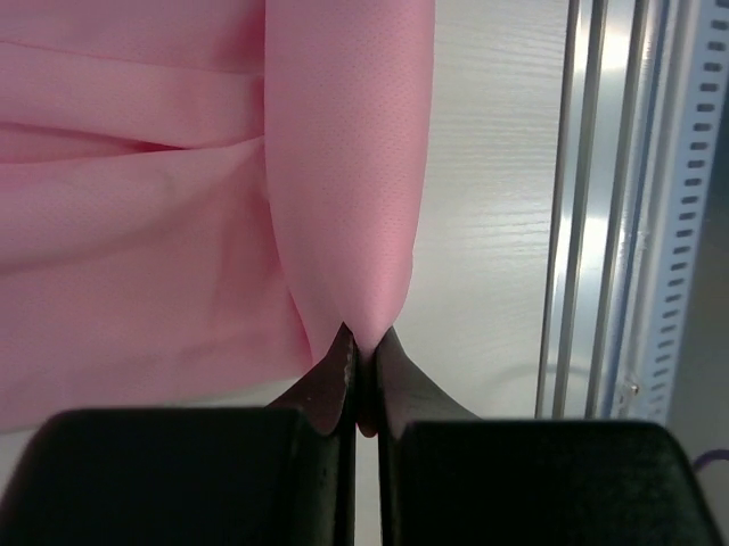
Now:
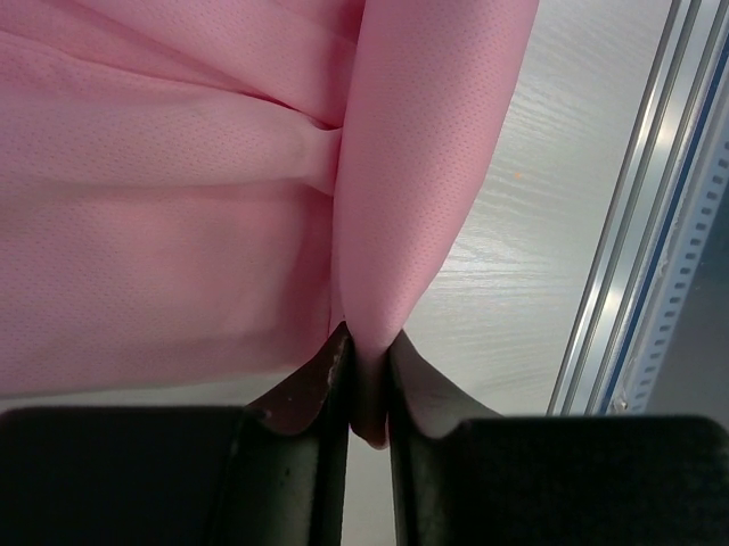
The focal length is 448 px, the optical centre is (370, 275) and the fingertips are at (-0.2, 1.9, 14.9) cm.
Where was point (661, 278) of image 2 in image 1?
[647, 249]
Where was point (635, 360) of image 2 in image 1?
[638, 338]
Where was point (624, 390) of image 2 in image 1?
[632, 372]
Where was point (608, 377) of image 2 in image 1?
[608, 360]
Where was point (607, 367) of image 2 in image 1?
[604, 350]
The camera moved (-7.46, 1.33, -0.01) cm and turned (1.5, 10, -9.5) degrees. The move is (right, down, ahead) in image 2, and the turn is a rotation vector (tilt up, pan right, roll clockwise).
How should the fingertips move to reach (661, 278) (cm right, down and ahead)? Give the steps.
Same point in image 1: (647, 249)
Lens distortion: small
With the camera's turn undone = (647, 249) rotated by (-1.5, -10, 9.5) degrees = (548, 298)
Shift in x = 548 - 661 = -113 px
Pixels from centre = 548 - 370 = 178 px
Depth = (focal length · move right - pixels from centre · move ahead) / shift = (448 · (-7.46) - 178 · (-0.01)) / (-113) = (-3342.08 - (-1.78)) / (-113) = -3340.3 / (-113) = 29.6 cm
Right of the camera ≈ 19.4 cm
Down from the camera ≈ 0.2 cm
From the fingertips = (right, down, depth) - fingertips = (19.4, 0.2, 29.6) - (-0.2, 1.9, 14.9) = (19.6, -1.7, 14.7) cm
Between the fingers? no
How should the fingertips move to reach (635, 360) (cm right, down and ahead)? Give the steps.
Same point in image 1: (638, 338)
Lens distortion: small
With the camera's turn undone = (638, 338) rotated by (-1.5, -10, 9.5) degrees = (529, 379)
Shift in x = 529 - 635 = -106 px
Pixels from centre = 529 - 370 = 159 px
Depth = (focal length · move right - pixels from centre · move ahead) / shift = (448 · (-7.46) - 159 · (-0.01)) / (-106) = (-3342.08 - (-1.59)) / (-106) = -3340.49 / (-106) = 31.5 cm
Right of the camera ≈ 18.8 cm
Down from the camera ≈ 6.1 cm
From the fingertips = (right, down, depth) - fingertips = (18.8, 6.1, 31.5) - (-0.2, 1.9, 14.9) = (19.0, 4.2, 16.6) cm
Between the fingers? no
